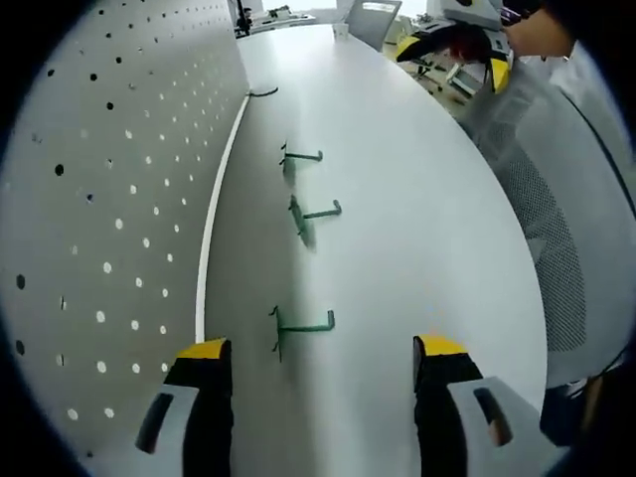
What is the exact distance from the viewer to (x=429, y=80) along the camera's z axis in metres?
1.686

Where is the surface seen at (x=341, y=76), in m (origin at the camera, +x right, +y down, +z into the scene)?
(0.042, -0.342, 0.330)

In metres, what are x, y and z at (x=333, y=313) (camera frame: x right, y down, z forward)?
(0.009, 0.053, 0.151)

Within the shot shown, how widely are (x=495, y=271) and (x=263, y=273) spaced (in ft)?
0.717

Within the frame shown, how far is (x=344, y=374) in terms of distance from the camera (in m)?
0.131

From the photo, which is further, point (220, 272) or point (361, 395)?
point (220, 272)

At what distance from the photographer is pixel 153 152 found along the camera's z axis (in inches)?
4.01

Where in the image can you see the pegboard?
[109, 200]

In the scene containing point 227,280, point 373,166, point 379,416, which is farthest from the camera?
point 373,166

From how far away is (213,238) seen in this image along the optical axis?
0.185 m

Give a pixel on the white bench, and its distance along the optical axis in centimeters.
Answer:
(397, 200), 19.0 centimeters

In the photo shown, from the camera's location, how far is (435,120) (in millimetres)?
253

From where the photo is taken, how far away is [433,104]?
0.277 metres

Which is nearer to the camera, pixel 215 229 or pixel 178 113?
pixel 178 113

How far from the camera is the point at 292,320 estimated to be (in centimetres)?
15.0

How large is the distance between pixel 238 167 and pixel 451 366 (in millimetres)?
260

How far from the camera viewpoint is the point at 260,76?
366 millimetres

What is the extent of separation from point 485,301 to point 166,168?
11.32 inches

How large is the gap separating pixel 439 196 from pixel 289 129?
202 mm
